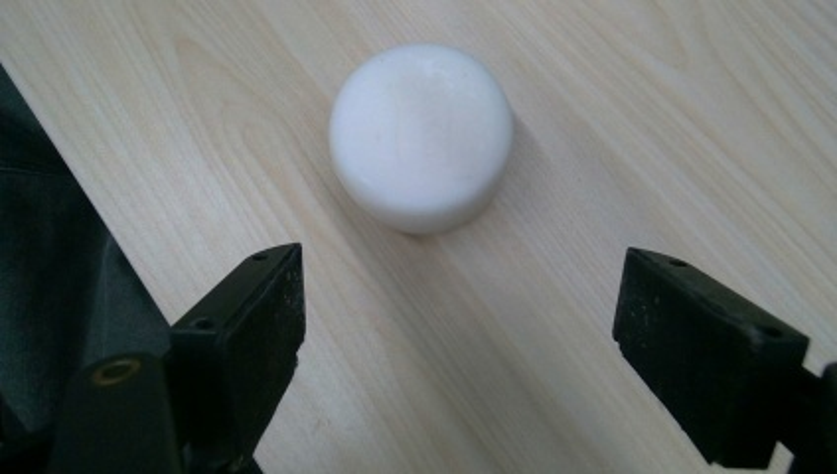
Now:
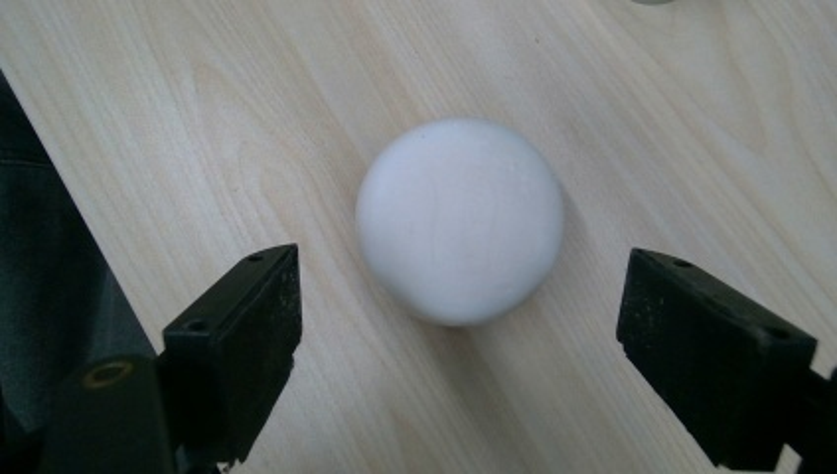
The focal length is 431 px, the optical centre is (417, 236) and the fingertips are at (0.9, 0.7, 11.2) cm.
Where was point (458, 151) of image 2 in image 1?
[412, 68]
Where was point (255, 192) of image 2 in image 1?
[239, 145]
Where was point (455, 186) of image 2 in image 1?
[412, 98]
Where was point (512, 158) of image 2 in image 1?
[460, 71]
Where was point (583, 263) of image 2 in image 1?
[540, 178]
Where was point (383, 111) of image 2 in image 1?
[349, 64]
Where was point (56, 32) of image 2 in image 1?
[48, 22]
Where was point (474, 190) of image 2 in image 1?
[430, 100]
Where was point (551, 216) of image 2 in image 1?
[498, 117]
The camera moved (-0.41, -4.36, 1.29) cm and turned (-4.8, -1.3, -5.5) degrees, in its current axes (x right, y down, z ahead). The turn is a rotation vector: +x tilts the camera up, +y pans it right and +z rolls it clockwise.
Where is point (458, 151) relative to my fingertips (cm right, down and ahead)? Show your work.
In image 1: (412, 68)
Lens distortion: small
With the camera's turn undone = (412, 68) rotated by (4.8, 1.3, 5.5) degrees = (440, 26)
Shift in y = 26 − 151 = -125 px
Pixels from centre = 26 − 236 = -210 px
Depth = (focal length × move down − pixels from centre × move ahead) ÷ shift = (431 × (-4.36) − (-210) × 1.29) ÷ (-125) = (-1879.16 − (-270.9)) ÷ (-125) = -1608.26 ÷ (-125) = 12.9 cm
Right of the camera = (x − centre x) × depth ÷ focal length = (458 − 417) × 12.9 ÷ 431 = 1.2 cm
Down from the camera = (y − centre y) × depth ÷ focal length = (151 − 236) × 12.9 ÷ 431 = -2.5 cm
From the fingertips = (right, down, depth) − fingertips = (1.2, -2.5, 12.9) − (0.9, 0.7, 11.2) = (0.3, -3.2, 1.7) cm
Would the fingertips close on that exact spot? no
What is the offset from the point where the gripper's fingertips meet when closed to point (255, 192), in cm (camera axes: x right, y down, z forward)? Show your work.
In image 1: (239, 145)
Lens distortion: small
With the camera's turn undone = (239, 145) rotated by (4.8, 1.3, 5.5) degrees = (258, 91)
Shift in y = 91 − 192 = -101 px
Pixels from centre = 91 − 236 = -145 px
Depth = (focal length × move down − pixels from centre × move ahead) ÷ shift = (431 × (-4.36) − (-145) × 1.29) ÷ (-101) = (-1879.16 − (-187.05)) ÷ (-101) = -1692.11 ÷ (-101) = 16.8 cm
Right of the camera = (x − centre x) × depth ÷ focal length = (255 − 417) × 16.8 ÷ 431 = -6.3 cm
Down from the camera = (y − centre y) × depth ÷ focal length = (192 − 236) × 16.8 ÷ 431 = -1.7 cm
From the fingertips = (right, down, depth) − fingertips = (-6.3, -1.7, 16.8) − (0.9, 0.7, 11.2) = (-7.2, -2.4, 5.6) cm
Would the fingertips close on that exact spot? no
